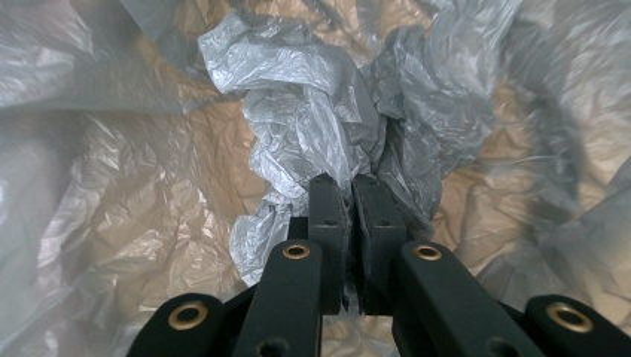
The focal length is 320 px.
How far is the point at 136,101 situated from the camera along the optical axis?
0.632ft

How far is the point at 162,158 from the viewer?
0.620 ft

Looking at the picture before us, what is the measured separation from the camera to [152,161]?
18.9 cm

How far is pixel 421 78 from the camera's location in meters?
0.135

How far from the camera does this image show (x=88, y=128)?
189 mm
